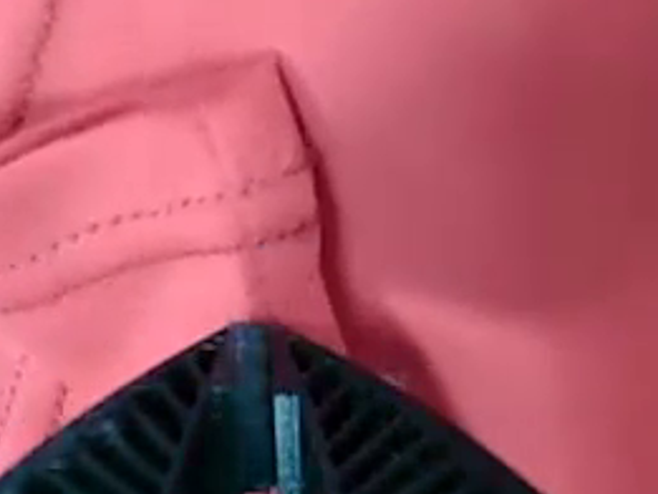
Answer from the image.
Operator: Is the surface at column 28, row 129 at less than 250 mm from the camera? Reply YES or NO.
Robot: YES
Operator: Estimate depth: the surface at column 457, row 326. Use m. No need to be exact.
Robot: 0.14 m
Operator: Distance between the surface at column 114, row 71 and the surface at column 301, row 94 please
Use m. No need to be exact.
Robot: 0.02 m
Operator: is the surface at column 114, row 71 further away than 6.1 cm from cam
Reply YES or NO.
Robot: YES
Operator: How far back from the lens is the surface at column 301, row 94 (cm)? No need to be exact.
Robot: 12 cm
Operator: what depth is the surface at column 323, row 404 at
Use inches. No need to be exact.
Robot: 5 in
